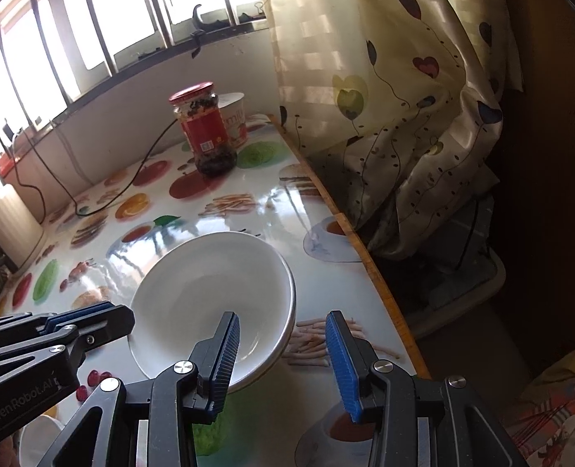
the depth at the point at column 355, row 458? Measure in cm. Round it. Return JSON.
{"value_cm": 10}
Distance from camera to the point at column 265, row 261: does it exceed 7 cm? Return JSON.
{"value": true}
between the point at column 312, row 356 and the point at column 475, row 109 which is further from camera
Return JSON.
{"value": "point at column 475, row 109"}
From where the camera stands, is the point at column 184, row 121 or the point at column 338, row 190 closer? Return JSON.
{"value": "point at column 184, row 121"}
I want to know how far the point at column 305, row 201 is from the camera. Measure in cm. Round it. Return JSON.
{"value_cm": 27}
